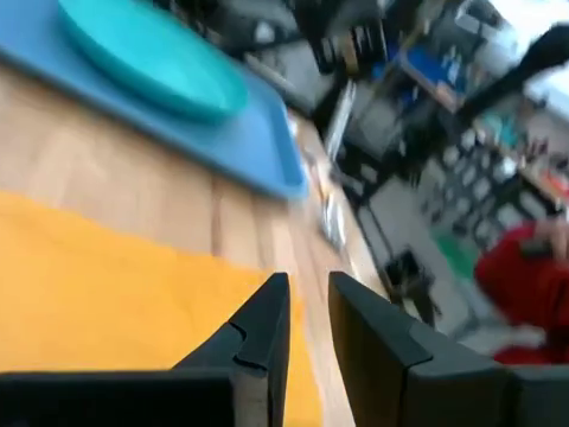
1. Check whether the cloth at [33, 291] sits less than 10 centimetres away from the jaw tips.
nope
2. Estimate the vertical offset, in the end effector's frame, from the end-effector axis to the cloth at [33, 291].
down: 5.0 centimetres
